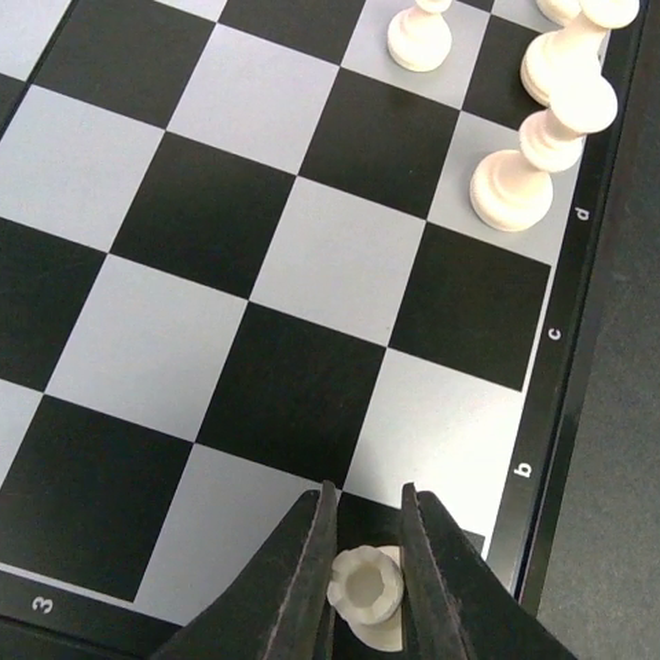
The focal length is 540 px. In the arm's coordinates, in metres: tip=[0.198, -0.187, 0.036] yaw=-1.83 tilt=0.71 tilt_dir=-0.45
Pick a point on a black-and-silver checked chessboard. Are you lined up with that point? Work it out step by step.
Black-and-silver checked chessboard: pixel (222, 289)
Going straight down, the gripper lands at: (358, 513)
Offset right in the image ≈ -0.030 m
Offset up in the image ≈ 0.046 m
Image right, in the arm's axes = (cos(yaw), sin(yaw)) = (cos(-1.83), sin(-1.83)) = (-0.256, -0.967)
Image up, in the arm's axes = (-sin(yaw), cos(yaw)) = (0.967, -0.256)
Move = offset right × image right + offset up × image up = -0.030 × (-0.256, -0.967) + 0.046 × (0.967, -0.256) = (0.052, 0.017) m
Goal = tip + move = (0.198, -0.187) + (0.052, 0.017) = (0.250, -0.170) m
Distance to move = √(0.052² + 0.017²) = 0.055 m
Lined up (within 0.02 m)? 0.055 ≥ 0.02, so no
